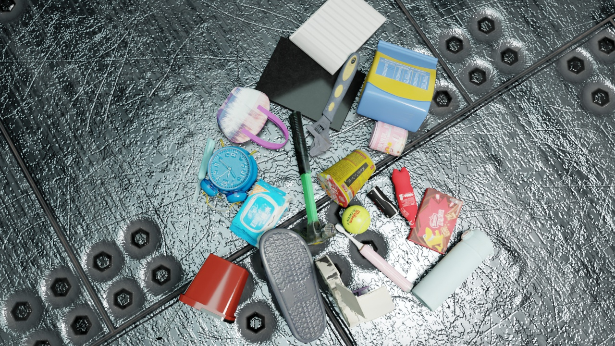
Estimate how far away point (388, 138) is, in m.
1.002
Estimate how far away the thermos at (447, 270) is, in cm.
99.1
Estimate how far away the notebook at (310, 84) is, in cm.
108.2
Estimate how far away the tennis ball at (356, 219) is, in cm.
100.6
